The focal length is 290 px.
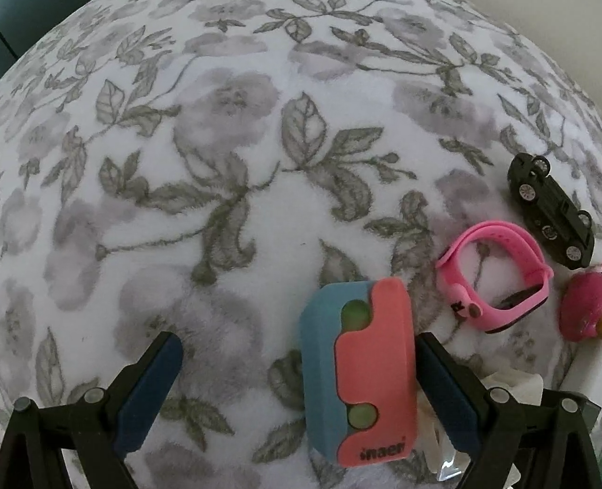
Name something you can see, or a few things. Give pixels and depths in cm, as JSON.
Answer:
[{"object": "pink-blue case", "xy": [359, 374], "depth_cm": 9.2}]

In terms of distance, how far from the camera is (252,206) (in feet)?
0.432

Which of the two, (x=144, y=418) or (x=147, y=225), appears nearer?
(x=144, y=418)

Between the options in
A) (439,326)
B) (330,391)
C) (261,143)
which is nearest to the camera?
(330,391)

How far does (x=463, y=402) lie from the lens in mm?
65

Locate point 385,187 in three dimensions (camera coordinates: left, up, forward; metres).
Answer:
(-0.041, 0.028, 0.136)

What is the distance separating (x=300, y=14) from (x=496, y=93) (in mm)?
175

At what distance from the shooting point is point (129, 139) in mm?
146

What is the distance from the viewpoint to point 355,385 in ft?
0.298

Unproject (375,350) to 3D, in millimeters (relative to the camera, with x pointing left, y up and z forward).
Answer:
(-27, -37, 95)

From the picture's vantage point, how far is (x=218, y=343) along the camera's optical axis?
0.370 ft

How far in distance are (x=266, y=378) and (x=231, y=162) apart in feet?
0.339

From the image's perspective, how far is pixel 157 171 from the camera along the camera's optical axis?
0.138 meters

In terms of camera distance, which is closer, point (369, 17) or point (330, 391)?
point (330, 391)

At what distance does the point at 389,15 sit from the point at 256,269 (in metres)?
0.257

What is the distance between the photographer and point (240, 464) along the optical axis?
96 mm

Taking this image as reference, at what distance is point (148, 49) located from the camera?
17.9 cm

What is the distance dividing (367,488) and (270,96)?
0.692ft
